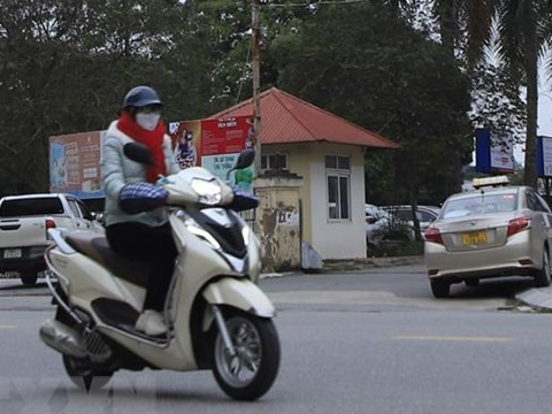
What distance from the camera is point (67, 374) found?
7.73m

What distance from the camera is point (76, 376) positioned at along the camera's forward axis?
7.41m

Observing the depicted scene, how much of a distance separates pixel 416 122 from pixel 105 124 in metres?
10.7

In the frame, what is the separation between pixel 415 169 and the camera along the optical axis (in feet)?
105

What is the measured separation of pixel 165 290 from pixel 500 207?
925 centimetres

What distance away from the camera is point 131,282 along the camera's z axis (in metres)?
6.77

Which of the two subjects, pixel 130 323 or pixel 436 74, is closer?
pixel 130 323

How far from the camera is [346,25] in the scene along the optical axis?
3188 centimetres

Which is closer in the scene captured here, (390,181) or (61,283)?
(61,283)

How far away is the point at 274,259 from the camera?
22754 mm

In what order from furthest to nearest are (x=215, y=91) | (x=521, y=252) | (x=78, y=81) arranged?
(x=215, y=91)
(x=78, y=81)
(x=521, y=252)

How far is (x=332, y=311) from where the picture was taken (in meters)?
13.7

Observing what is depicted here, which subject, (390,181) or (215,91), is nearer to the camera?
(390,181)

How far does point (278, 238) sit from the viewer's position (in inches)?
895

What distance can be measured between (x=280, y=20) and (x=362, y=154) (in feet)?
58.8

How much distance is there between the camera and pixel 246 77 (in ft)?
141

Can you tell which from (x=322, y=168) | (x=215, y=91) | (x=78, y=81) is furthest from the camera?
(x=215, y=91)

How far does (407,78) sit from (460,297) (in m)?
16.7

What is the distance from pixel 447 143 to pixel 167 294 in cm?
2573

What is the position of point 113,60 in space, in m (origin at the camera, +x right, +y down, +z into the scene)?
(-5.66, -5.10, 34.04)

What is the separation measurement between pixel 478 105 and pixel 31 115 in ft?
49.9

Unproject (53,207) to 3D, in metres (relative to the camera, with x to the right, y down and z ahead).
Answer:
(-4.66, 0.01, 20.51)

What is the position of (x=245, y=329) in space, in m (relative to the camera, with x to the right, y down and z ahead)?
(-0.20, 0.79, 6.31)
